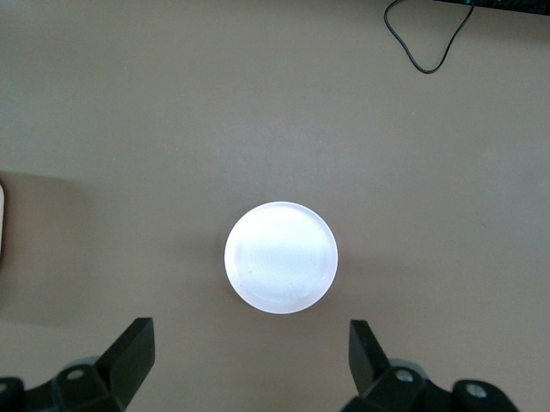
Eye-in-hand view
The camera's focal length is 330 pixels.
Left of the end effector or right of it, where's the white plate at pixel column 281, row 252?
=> Right.
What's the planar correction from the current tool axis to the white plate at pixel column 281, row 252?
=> 2.1 centimetres to the right; 6.0 centimetres down.
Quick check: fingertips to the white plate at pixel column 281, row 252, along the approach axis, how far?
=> 38.4 centimetres.
